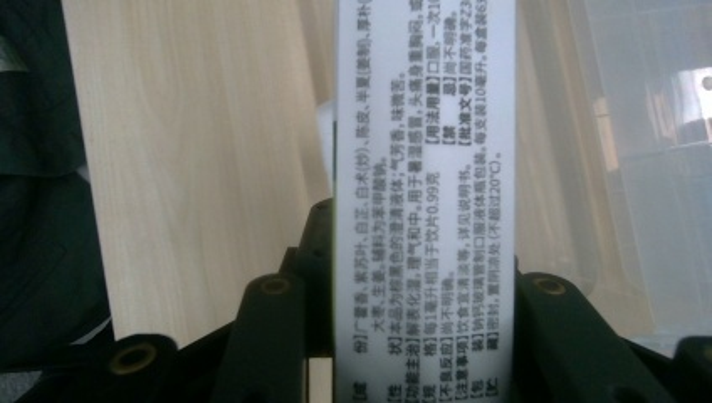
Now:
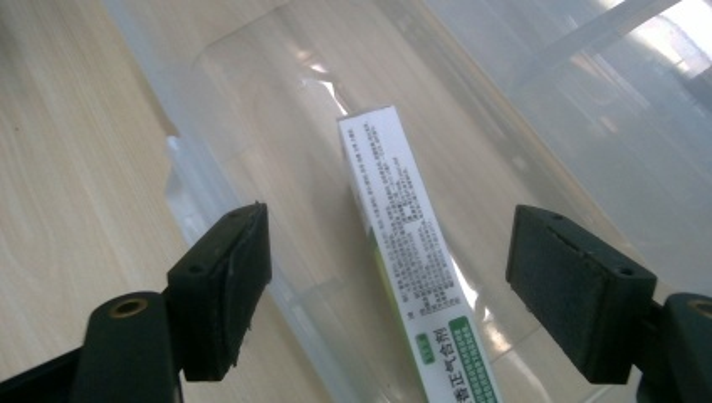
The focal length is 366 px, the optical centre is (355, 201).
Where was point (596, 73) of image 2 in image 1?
[661, 125]
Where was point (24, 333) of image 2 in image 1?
[144, 160]
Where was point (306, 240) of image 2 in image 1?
hidden
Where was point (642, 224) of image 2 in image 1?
[634, 252]
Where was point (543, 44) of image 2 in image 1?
[634, 84]
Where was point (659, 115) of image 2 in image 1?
[687, 177]
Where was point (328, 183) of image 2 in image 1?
hidden
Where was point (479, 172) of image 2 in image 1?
[540, 169]
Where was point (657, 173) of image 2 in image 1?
[662, 220]
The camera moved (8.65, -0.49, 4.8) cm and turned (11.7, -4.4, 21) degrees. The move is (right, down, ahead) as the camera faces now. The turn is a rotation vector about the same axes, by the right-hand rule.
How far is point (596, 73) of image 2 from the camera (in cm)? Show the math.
Same point in image 1: (661, 125)
Lens distortion: small
With the camera's turn undone = (661, 125) rotated by (-11.7, 4.4, -21) degrees = (657, 87)
Shift in x = 657 - 596 = 61 px
Pixels from centre = 657 - 355 = 302 px
Depth = (focal length * move right - pixels from centre * move ahead) / shift = (366 * 8.65 - 302 * 4.8) / 61 = (3165.9 - 1449.6) / 61 = 1716.3 / 61 = 28.1 cm
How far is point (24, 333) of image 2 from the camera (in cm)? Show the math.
Same point in image 1: (144, 160)
Lens distortion: small
With the camera's turn undone = (144, 160) rotated by (-11.7, 4.4, -21) degrees = (189, 305)
Shift in x = 189 - 24 = 165 px
Pixels from centre = 189 - 355 = -166 px
Depth = (focal length * move right - pixels from centre * move ahead) / shift = (366 * 8.65 - (-166) * 4.8) / 165 = (3165.9 - (-796.8)) / 165 = 3962.7 / 165 = 24.0 cm
